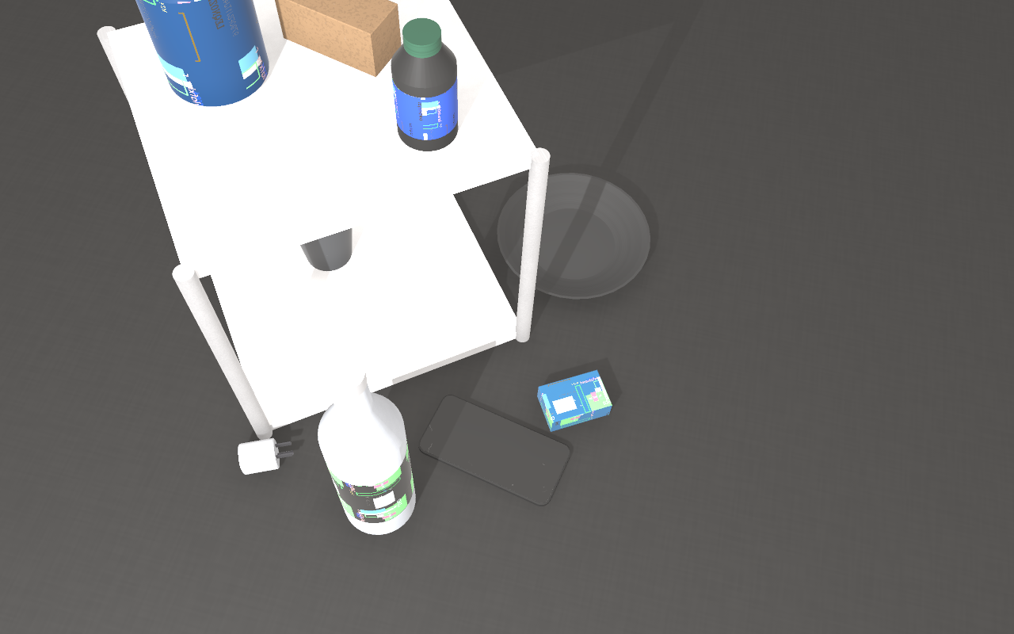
1. Give me the depth of the charger at (261, 456). Give it in m.
about 0.949 m
2. Is pixel (554, 214) at a shallower depth than the bottle at (425, 87)? (yes/no)
no
3. Estimate the true distance between the charger at (261, 456) and the bottle at (425, 87). Give it in m.
about 0.442 m
4. Work out how far the box at (573, 400) is from pixel (501, 349). Give it in m.
about 0.113 m
